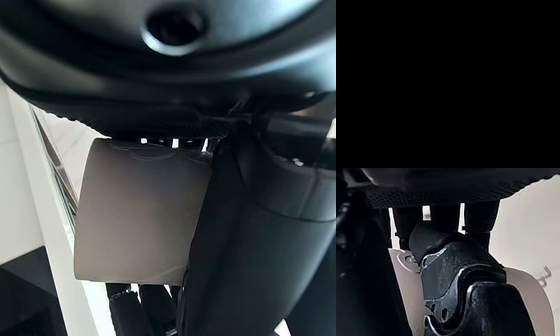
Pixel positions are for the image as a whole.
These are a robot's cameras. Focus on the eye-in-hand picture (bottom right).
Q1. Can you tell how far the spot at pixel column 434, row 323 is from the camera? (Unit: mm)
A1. About 70 millimetres

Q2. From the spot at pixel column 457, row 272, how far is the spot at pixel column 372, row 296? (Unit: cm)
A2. About 2.6 centimetres

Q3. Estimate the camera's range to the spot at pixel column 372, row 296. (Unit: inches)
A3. About 2.3 inches

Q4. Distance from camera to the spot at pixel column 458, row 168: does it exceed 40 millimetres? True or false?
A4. True

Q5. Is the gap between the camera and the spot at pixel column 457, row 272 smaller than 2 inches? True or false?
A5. False

